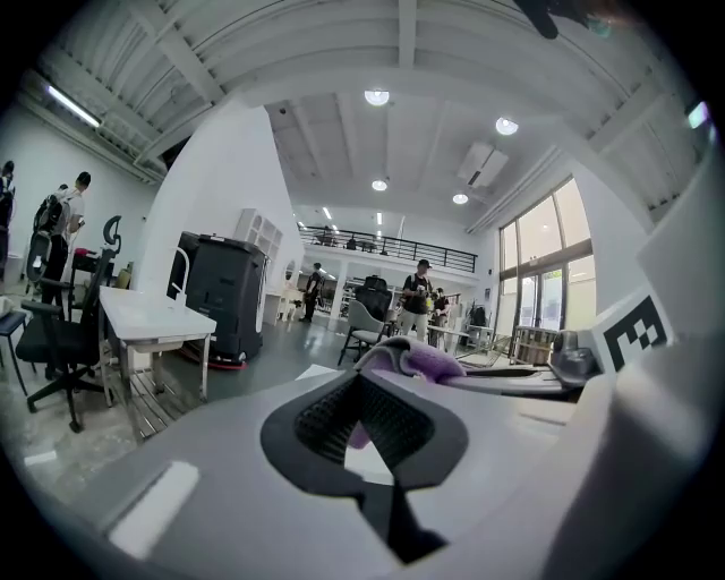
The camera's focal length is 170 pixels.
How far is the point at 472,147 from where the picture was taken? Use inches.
It's roughly 121.0 in from the lens.
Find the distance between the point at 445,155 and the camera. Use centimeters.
409.7 cm, roughly.
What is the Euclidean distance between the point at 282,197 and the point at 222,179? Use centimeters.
Roughly 165.4 cm.
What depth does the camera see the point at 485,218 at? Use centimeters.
476.9 cm or so.
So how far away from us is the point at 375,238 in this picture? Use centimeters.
675.8 cm from the camera.
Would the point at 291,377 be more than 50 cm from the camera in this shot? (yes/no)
Yes.
